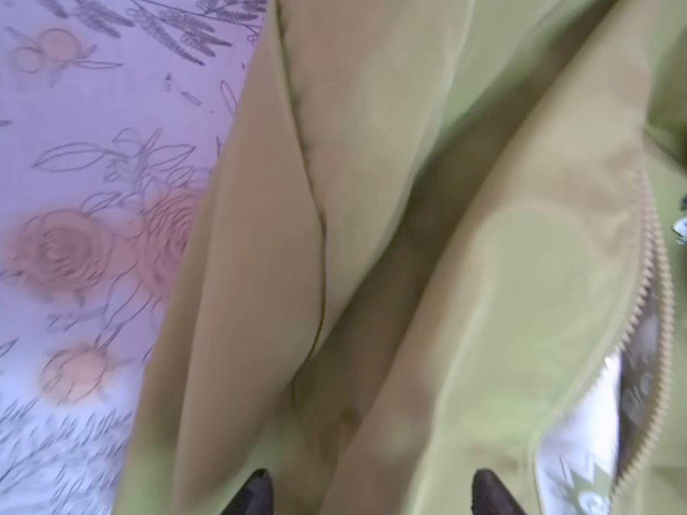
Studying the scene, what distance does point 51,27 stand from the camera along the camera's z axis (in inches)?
5.66

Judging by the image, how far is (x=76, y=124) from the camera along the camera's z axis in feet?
0.470

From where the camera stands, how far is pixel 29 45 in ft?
0.465

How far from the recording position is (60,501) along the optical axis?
0.437 feet

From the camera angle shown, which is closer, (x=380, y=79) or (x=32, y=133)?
(x=380, y=79)

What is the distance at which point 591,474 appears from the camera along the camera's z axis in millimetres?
147

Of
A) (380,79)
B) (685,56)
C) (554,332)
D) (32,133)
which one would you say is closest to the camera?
(380,79)

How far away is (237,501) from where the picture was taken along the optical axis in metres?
0.081

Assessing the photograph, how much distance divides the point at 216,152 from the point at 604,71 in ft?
0.462

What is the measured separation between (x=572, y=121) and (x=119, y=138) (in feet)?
0.513

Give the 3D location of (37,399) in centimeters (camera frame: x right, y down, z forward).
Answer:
(-10.2, 4.5, 13.4)

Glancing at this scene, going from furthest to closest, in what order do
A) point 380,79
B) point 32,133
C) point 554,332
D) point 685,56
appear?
point 685,56 > point 32,133 > point 554,332 > point 380,79

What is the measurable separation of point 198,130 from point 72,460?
0.119 metres

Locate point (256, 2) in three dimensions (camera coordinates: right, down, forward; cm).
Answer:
(-3.5, -9.8, 16.4)

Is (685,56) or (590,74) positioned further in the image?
(685,56)

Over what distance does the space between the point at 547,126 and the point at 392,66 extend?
0.052 metres

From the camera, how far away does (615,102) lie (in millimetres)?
118

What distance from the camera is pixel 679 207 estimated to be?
6.98 inches

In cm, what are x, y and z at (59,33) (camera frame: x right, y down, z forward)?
(-9.8, -7.3, 14.4)

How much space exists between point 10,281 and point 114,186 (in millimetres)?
43

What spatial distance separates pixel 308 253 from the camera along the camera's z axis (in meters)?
0.103

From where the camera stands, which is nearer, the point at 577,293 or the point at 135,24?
the point at 577,293

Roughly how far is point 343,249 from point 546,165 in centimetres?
6.7
